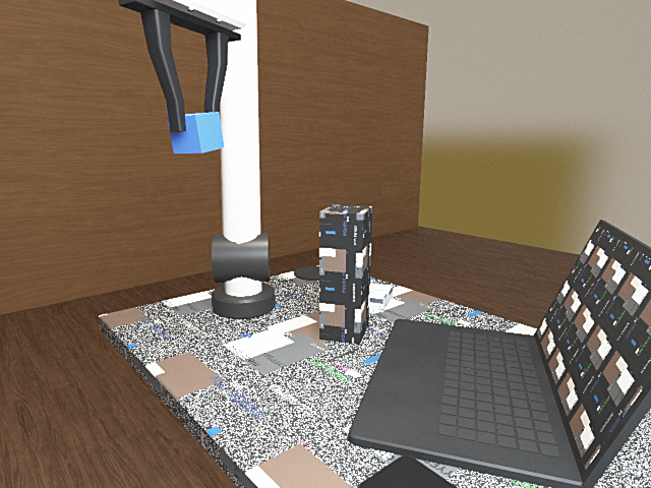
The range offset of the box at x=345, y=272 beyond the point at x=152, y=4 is 0.328 m.
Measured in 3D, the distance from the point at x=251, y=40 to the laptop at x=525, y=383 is 0.671 m.
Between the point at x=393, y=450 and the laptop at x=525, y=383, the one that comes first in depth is the point at x=393, y=450.
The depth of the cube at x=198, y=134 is 0.370 m.
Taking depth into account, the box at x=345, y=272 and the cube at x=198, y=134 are 0.342 m apart.
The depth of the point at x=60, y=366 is 2.238 m.
